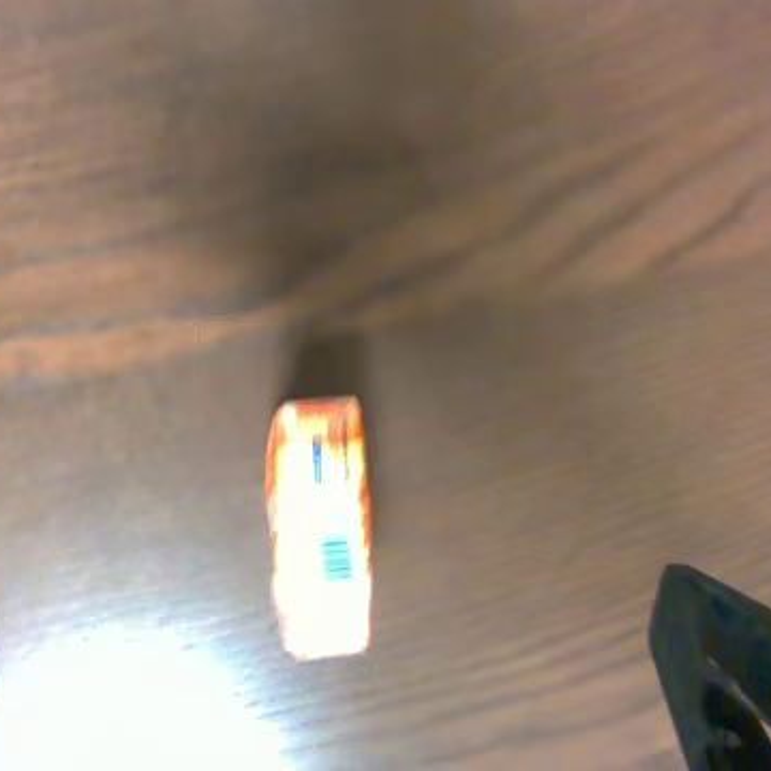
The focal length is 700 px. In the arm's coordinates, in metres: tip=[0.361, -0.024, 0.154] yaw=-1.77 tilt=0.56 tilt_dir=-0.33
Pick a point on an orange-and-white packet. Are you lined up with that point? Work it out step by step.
Orange-and-white packet: at (315, 457)
Going straight down, the gripper lands at: (277, 548)
Gap right in the image ≈ 0.012 m
Gap up in the image ≈ 0.027 m
Image right, in the arm's axes = (cos(yaw), sin(yaw)) = (cos(-1.77), sin(-1.77)) = (-0.198, -0.980)
Image up, in the arm's axes = (-sin(yaw), cos(yaw)) = (0.980, -0.198)
Move = gap right × image right + gap up × image up = 0.012 × (-0.198, -0.980) + 0.027 × (0.980, -0.198) = (0.024, -0.017) m
Target = tip + move = (0.361, -0.024) + (0.024, -0.017) = (0.385, -0.041) m
Length of the move = √(0.024² + (-0.017)²) = 0.029 m
Lined up (within 0.02 m)? 0.029 ≥ 0.02, so no
